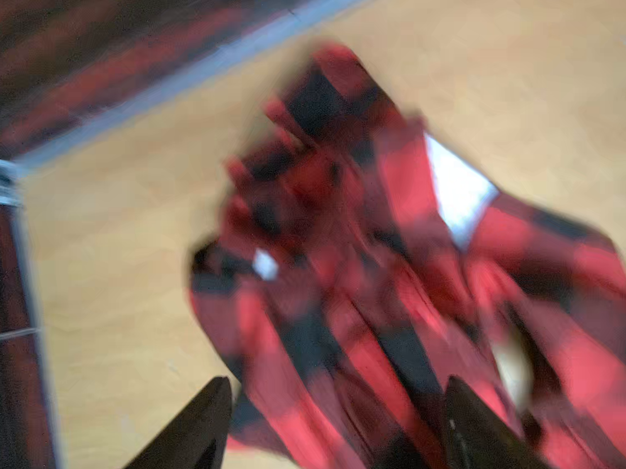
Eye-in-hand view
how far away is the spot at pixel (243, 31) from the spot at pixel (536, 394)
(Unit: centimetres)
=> 37.5 centimeters
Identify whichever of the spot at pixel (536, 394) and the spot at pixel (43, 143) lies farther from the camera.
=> Probably the spot at pixel (43, 143).
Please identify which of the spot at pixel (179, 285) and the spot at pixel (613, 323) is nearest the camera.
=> Pretty sure it's the spot at pixel (613, 323).
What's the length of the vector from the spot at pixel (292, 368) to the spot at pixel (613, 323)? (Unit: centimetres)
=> Around 21.5 centimeters, point to point.
